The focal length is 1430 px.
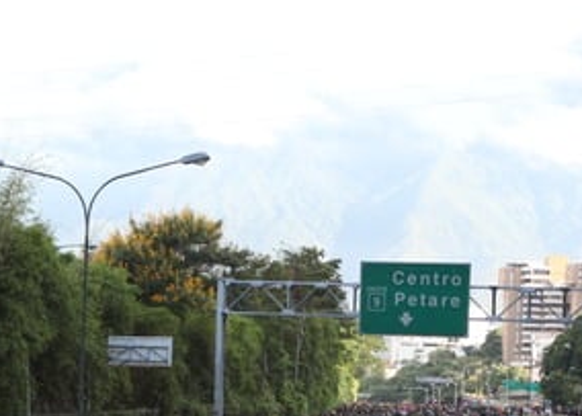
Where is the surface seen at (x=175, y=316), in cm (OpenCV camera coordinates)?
(-590, 553, 7234)

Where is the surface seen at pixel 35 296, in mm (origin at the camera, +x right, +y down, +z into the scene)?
(-9087, 3134, 50477)

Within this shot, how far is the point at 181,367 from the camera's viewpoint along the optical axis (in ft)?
228

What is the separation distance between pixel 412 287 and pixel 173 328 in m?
30.9

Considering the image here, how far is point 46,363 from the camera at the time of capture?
55412 mm

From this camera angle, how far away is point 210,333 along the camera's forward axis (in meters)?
73.3

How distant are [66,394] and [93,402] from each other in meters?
2.16

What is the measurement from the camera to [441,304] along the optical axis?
40670mm

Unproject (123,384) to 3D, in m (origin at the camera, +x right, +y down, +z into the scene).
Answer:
(-7.47, 7.88, 63.31)

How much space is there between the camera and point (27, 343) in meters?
50.4

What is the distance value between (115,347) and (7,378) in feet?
13.0

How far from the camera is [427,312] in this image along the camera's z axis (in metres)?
40.7

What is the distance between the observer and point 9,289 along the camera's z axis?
49.2m

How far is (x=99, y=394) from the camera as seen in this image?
59.1 metres

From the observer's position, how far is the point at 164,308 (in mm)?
72908
